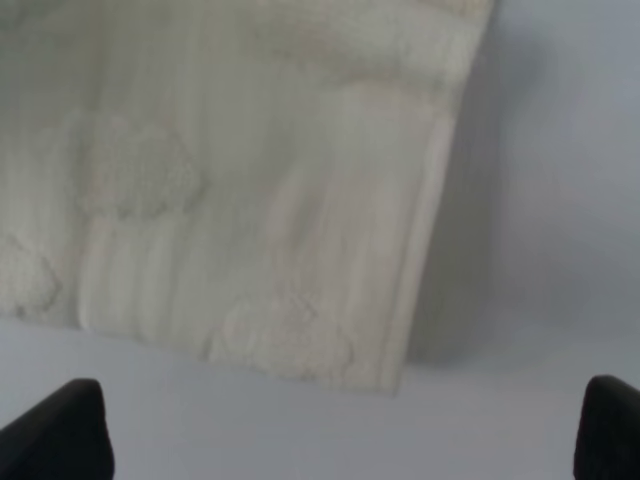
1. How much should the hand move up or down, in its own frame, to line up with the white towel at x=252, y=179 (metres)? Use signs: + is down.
-0.024
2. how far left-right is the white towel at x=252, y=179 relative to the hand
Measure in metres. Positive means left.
0.024
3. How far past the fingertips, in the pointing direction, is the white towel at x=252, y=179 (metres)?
0.074
